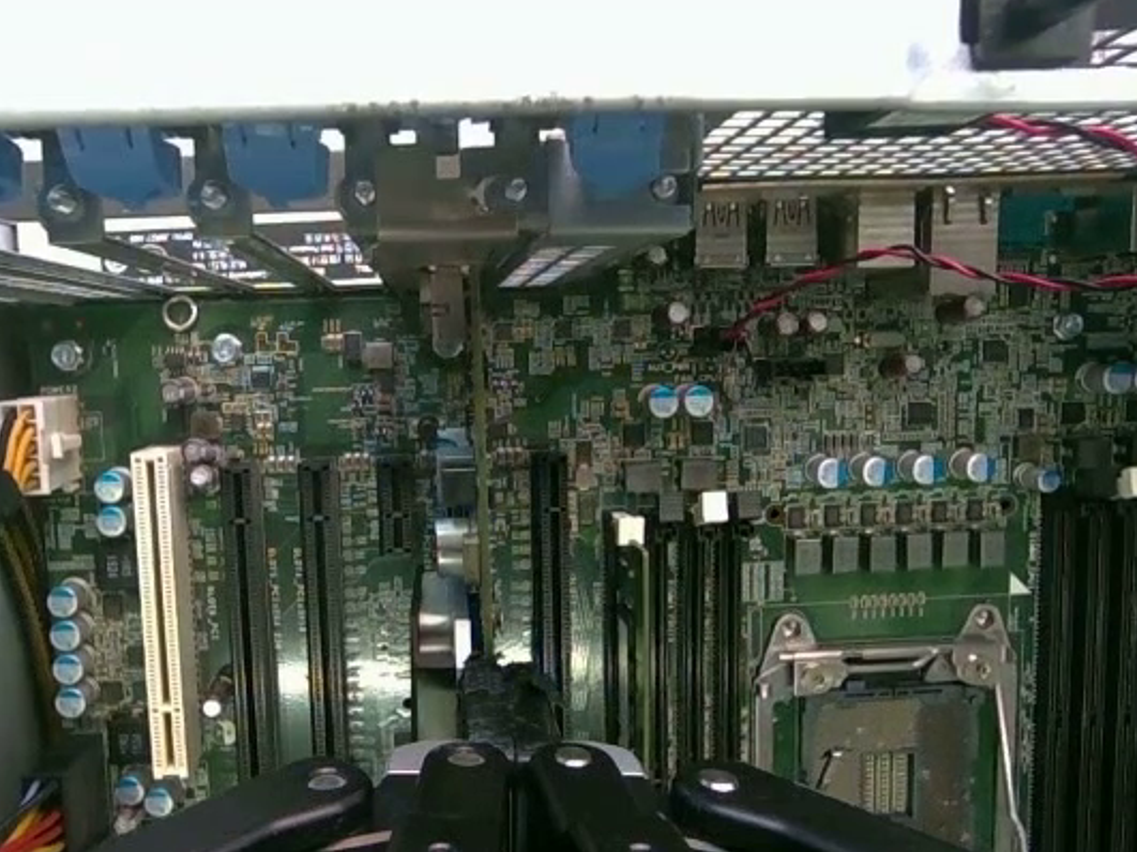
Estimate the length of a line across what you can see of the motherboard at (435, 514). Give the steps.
Actual span ≈ 27.9 cm
Opposite edges: (45, 499), (1046, 538)
Span in pixels = sqrt((1046 - 45)^2 + (538 - 499)^2) = 1002 px
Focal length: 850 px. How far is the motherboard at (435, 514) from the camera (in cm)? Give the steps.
Distance from the camera = focal length * actual span / span in pixels = 850 * 27.9 / 1002 = 23.7 cm
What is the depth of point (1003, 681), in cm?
24.0
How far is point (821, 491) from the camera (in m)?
0.234
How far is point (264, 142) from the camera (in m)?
0.101
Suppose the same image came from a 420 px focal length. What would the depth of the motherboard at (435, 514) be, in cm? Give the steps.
Distance from the camera = focal length * actual span / span in pixels = 420 * 27.9 / 1002 = 11.7 cm
